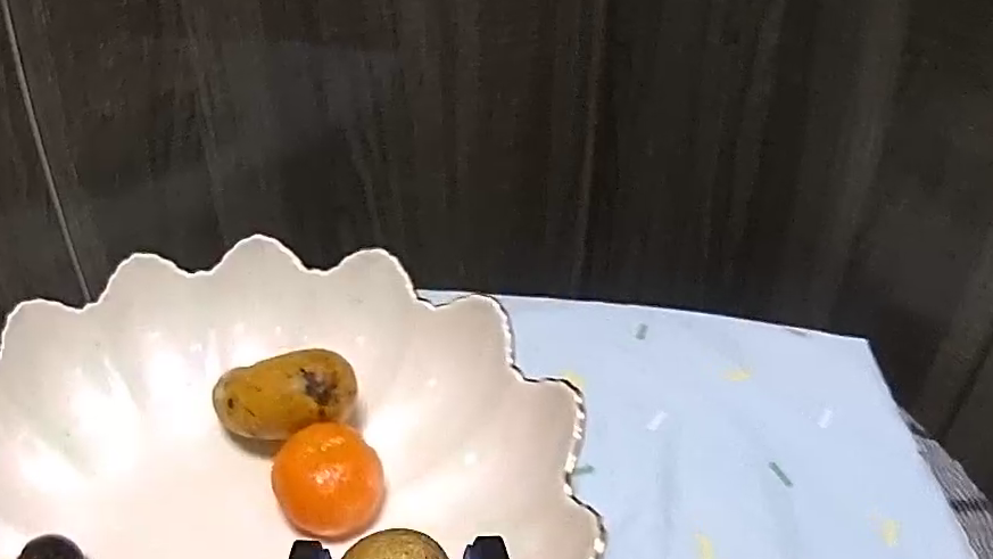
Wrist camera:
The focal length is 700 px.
If this photo were printed on thin paper, held up to a light and viewed from the back, on which side would the mango be: left or right?
[a] left
[b] right
b
After applying np.flipud to the image, which would appear higher, the mango or the orange near column 328, row 479?
[a] the orange
[b] the mango
a
